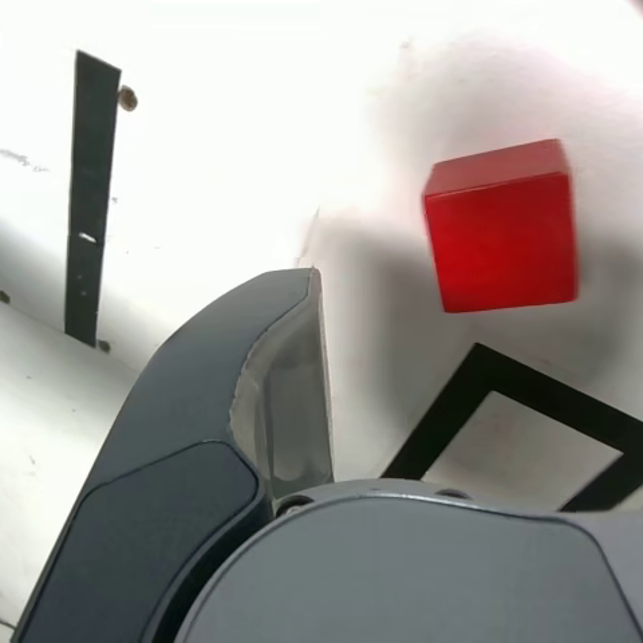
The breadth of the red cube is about 0.039 m.
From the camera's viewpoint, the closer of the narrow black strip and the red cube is the red cube.
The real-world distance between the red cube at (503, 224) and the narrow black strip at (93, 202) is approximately 0.180 m.
